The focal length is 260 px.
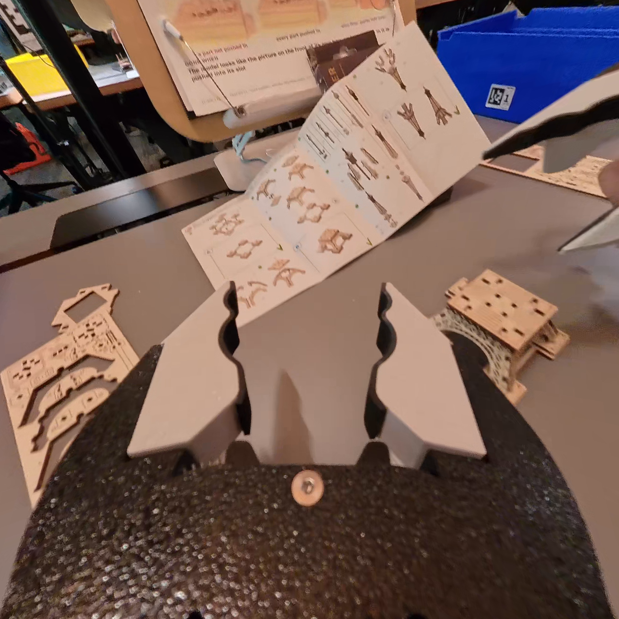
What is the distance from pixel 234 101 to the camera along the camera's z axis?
27.0 centimetres

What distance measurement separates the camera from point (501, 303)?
173 millimetres

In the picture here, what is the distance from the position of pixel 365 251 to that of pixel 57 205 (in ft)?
1.67

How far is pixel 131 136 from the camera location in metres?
2.75

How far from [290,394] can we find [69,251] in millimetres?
360

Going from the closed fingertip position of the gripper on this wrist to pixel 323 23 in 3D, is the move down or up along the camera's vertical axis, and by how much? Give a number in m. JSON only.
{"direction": "up", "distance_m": 0.306}

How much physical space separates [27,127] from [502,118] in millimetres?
3689

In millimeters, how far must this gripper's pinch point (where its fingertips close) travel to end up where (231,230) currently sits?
186

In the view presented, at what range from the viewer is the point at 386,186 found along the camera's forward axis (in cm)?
27.9

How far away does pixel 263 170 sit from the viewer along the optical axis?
31.4 cm

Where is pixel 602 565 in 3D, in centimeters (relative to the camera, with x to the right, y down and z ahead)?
(13.8, 12.0, 12.2)

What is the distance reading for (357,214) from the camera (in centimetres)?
28.8

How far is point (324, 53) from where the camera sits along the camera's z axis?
0.29 meters

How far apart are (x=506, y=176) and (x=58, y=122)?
2.08 metres

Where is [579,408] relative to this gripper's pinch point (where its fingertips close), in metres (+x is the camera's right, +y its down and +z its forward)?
(0.170, 0.077, 0.011)

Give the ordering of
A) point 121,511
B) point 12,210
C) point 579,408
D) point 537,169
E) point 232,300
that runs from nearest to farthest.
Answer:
1. point 121,511
2. point 232,300
3. point 579,408
4. point 537,169
5. point 12,210

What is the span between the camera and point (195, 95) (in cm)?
25.9

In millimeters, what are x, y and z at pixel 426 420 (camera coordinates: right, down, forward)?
(30, 29, 67)

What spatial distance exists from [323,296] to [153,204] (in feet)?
1.07

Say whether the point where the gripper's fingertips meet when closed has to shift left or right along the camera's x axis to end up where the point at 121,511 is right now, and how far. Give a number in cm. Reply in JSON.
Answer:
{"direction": "left", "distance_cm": 3.6}

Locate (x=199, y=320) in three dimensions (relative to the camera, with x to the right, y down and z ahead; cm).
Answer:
(-4.3, 0.4, 10.1)

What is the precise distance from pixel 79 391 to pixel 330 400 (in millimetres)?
202

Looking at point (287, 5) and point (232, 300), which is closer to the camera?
point (232, 300)

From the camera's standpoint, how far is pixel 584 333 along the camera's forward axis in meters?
0.19

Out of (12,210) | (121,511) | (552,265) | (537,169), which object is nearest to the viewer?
(121,511)

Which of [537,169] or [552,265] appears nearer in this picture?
[552,265]

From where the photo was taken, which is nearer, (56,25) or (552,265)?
(552,265)
